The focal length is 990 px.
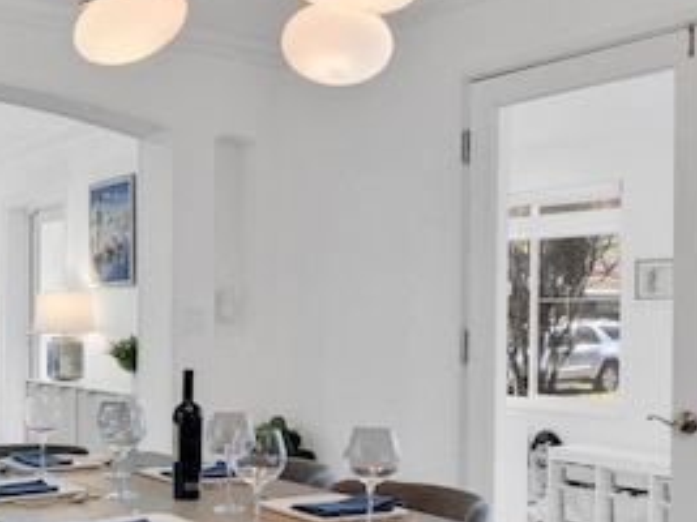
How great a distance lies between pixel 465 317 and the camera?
403 centimetres

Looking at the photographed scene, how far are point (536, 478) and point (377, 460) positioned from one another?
1973mm

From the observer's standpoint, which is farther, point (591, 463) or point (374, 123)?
point (374, 123)

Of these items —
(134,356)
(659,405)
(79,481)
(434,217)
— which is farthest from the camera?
(134,356)

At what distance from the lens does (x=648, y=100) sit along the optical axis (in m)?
3.56

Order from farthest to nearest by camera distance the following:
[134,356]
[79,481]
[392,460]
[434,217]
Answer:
[134,356]
[434,217]
[79,481]
[392,460]

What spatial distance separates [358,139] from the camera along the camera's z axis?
457 cm

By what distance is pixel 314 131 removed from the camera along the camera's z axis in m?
4.81

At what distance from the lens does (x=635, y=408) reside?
140 inches

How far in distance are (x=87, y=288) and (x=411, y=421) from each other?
3.34 meters

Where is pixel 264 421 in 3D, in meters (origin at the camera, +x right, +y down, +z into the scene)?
(-0.40, 0.77, 4.75)

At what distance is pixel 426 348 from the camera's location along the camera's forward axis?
417cm

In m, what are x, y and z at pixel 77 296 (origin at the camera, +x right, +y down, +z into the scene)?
(-1.81, 0.23, 6.46)

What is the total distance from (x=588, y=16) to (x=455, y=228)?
0.90m

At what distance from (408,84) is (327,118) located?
1.71ft

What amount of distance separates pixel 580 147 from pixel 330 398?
5.27ft

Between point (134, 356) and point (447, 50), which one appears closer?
point (447, 50)

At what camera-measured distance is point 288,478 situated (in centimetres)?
297

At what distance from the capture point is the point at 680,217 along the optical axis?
11.2 ft

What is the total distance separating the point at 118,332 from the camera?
6.44m

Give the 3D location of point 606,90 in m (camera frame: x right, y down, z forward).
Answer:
(0.87, -0.58, 3.70)

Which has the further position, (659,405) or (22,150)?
(22,150)

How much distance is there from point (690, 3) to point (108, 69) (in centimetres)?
225
